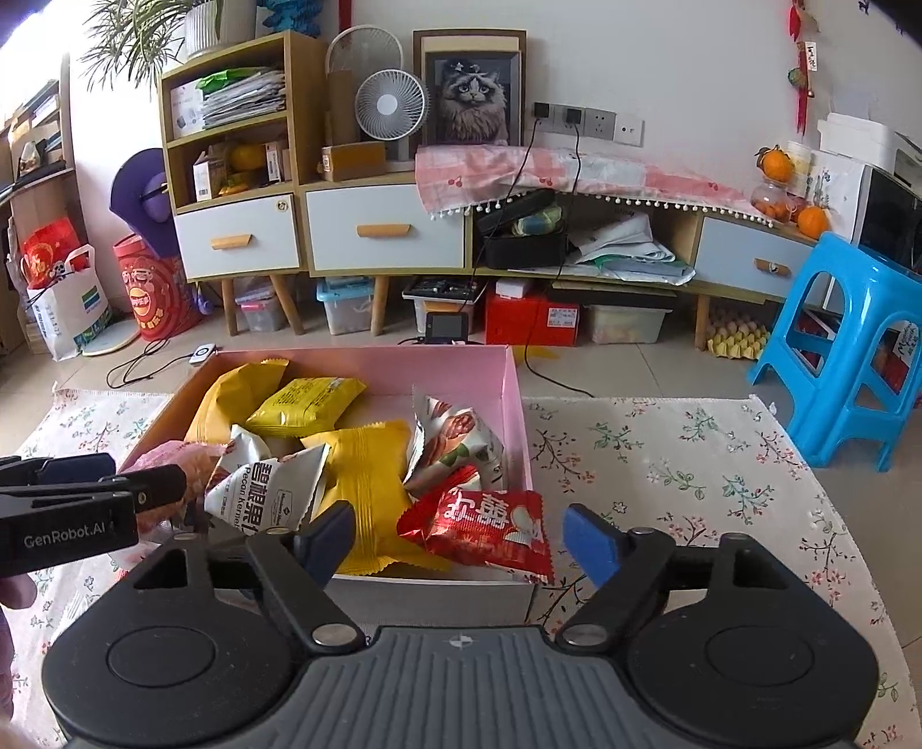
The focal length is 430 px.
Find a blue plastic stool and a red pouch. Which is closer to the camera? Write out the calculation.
Blue plastic stool: at (817, 417), depth ≈ 66.6 cm
Red pouch: at (478, 529), depth ≈ 17.0 cm
Depths: 17.0 < 66.6
Answer: red pouch
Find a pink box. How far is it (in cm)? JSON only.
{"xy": [478, 378], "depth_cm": 32.7}
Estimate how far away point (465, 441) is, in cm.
21.1
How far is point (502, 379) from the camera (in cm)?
32.7
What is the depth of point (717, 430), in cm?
31.0
